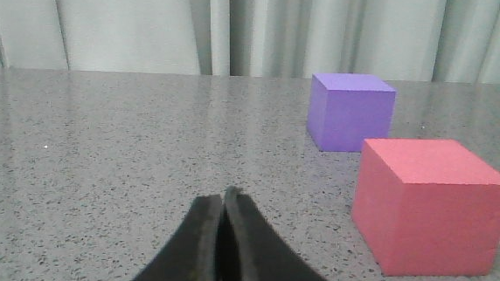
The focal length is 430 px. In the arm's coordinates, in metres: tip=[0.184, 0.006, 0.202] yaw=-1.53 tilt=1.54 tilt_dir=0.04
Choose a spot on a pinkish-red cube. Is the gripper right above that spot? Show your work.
Pinkish-red cube: pixel (427, 206)
Spot straight below the gripper: below the picture
Gap right in the picture ≈ 0.111 m
Gap up in the picture ≈ 0.099 m
Picture right, in the arm's axes = (cos(yaw), sin(yaw)) = (cos(-1.53), sin(-1.53)) = (0.041, -0.999)
Picture up, in the arm's axes = (-sin(yaw), cos(yaw)) = (0.999, 0.041)
Move = gap right × picture right + gap up × picture up = 0.111 × (0.041, -0.999) + 0.099 × (0.999, 0.041) = (0.103, -0.107) m
New position = tip + move = (0.184, 0.006) + (0.103, -0.107) = (0.287, -0.101) m
Distance to move = √(0.103² + (-0.107)²) = 0.149 m
Lined up (within 0.02 m)? 0.149 ≥ 0.02, so no
